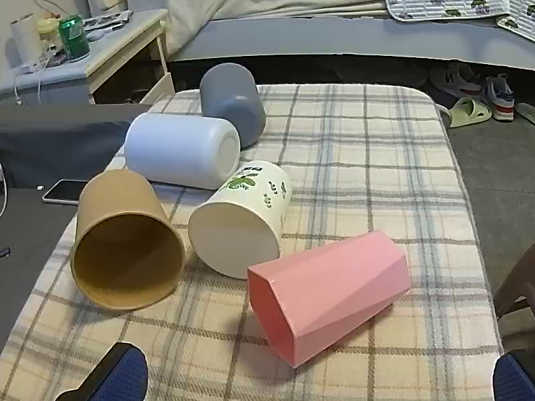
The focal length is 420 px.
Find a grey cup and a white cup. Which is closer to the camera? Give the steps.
Grey cup: pixel (227, 90), depth ≈ 42.5 cm
White cup: pixel (234, 230), depth ≈ 29.0 cm
Comparison: 29.0 < 42.5
Closer to the camera: white cup
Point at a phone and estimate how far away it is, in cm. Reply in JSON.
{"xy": [65, 193], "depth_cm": 71.2}
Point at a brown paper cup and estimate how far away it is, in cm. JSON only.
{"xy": [125, 254], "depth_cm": 33.8}
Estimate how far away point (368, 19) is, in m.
1.18
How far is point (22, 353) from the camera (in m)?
0.26
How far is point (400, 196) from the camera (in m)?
0.39
